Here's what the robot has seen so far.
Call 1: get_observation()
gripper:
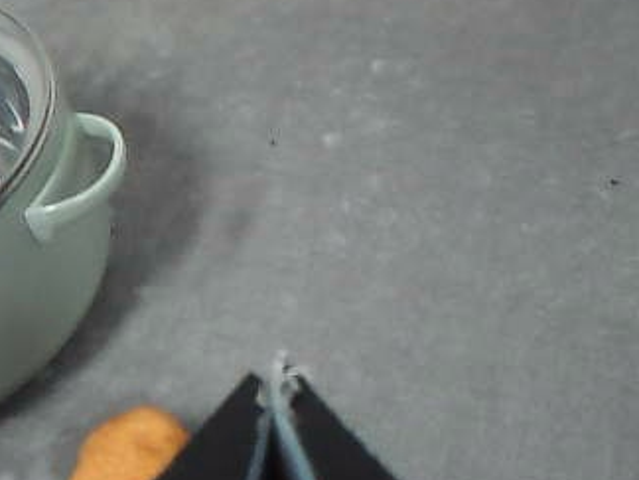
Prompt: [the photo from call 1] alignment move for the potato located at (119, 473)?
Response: The move is 7.3cm to the left and 17.9cm down.

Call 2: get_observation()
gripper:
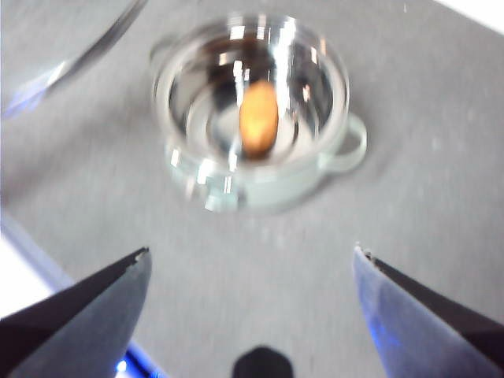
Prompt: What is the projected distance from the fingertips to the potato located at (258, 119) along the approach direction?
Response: Roughly 33.6cm.

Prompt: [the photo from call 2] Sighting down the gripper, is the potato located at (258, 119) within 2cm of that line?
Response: Yes

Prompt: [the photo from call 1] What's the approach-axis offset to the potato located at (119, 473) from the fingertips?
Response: About 21.8cm, forward only.

